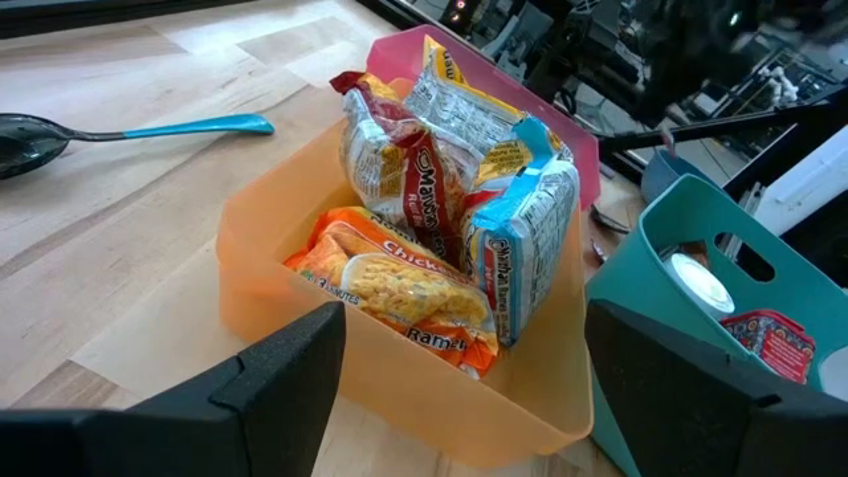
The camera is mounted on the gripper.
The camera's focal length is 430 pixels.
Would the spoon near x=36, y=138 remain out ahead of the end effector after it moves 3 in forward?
Yes.
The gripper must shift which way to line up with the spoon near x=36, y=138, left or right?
left
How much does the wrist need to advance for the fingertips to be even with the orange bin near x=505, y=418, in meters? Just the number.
0.051
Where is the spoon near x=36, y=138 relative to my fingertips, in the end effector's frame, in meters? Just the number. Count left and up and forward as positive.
[0.211, 0.031, 0.125]
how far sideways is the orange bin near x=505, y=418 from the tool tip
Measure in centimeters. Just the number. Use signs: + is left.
-2.3
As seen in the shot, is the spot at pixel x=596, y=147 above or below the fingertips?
Above.
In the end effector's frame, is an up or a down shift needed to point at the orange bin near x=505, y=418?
down
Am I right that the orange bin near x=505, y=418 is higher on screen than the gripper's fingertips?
No.
